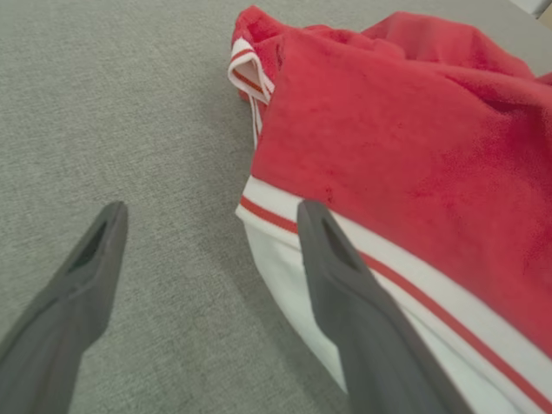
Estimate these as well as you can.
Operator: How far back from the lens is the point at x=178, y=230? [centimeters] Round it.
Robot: 18 cm
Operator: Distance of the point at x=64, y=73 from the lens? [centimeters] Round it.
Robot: 22 cm
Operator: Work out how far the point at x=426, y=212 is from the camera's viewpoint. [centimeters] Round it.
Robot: 15 cm
